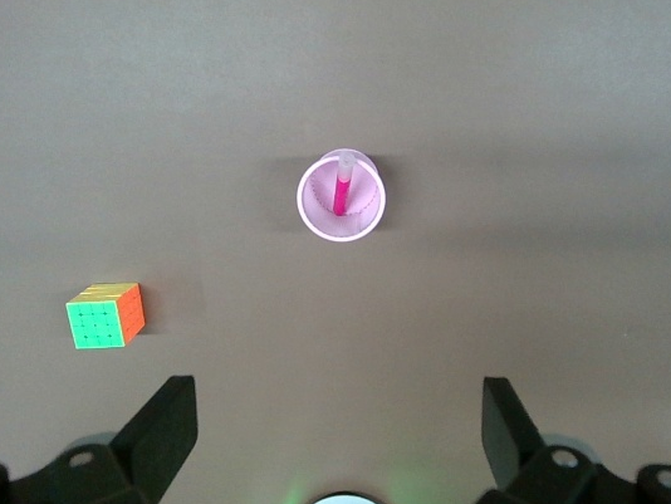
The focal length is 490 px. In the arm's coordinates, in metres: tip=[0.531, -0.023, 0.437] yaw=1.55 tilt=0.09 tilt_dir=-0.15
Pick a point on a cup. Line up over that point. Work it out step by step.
Cup: at (370, 213)
Where the gripper would land: (365, 214)
Gap right in the image ~ 0.005 m
Gap up in the image ~ 0.002 m
Image right, in the arm's axes = (cos(yaw), sin(yaw)) = (cos(1.55), sin(1.55)) = (0.021, 1.000)
Image up, in the arm's axes = (-sin(yaw), cos(yaw)) = (-1.000, 0.021)
Move = gap right * image right + gap up * image up = 0.005 * (0.021, 1.000) + 0.002 * (-1.000, 0.021) = (-0.002, 0.005) m
Goal = tip + move = (0.531, -0.023) + (-0.002, 0.005) = (0.529, -0.018) m
Length of the move = sqrt((-0.002)**2 + 0.005**2) = 0.005 m
Already lined up (within 0.02 m)? 0.005 < 0.02, so yes
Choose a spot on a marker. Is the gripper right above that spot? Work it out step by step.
Marker: at (341, 194)
Where the gripper would land: (365, 214)
Gap right in the image ~ -0.027 m
Gap up in the image ~ 0.024 m
Image right, in the arm's axes = (cos(yaw), sin(yaw)) = (cos(1.55), sin(1.55)) = (0.021, 1.000)
Image up, in the arm's axes = (-sin(yaw), cos(yaw)) = (-1.000, 0.021)
Move = gap right * image right + gap up * image up = -0.027 * (0.021, 1.000) + 0.024 * (-1.000, 0.021) = (-0.025, -0.026) m
Goal = tip + move = (0.531, -0.023) + (-0.025, -0.026) = (0.506, -0.049) m
Length of the move = sqrt((-0.025)**2 + (-0.026)**2) = 0.036 m
Lined up (within 0.02 m)? 0.036 >= 0.02, so no
